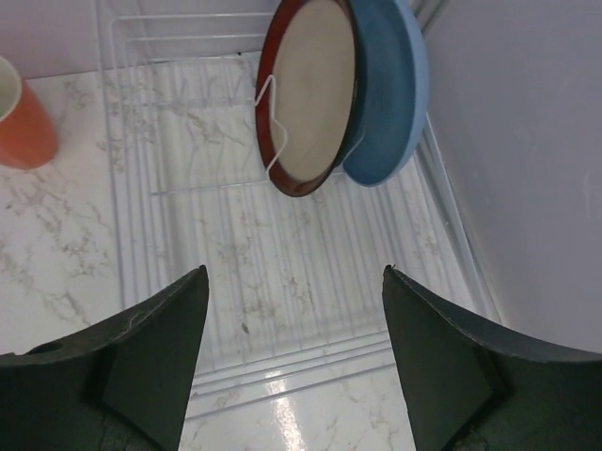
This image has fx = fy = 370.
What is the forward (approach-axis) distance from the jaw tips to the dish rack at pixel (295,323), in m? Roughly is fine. About 0.10 m
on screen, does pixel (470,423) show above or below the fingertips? Below
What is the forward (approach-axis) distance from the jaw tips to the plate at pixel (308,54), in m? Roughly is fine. About 0.27 m
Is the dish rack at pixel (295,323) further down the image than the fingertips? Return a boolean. True
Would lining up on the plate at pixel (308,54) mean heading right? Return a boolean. True
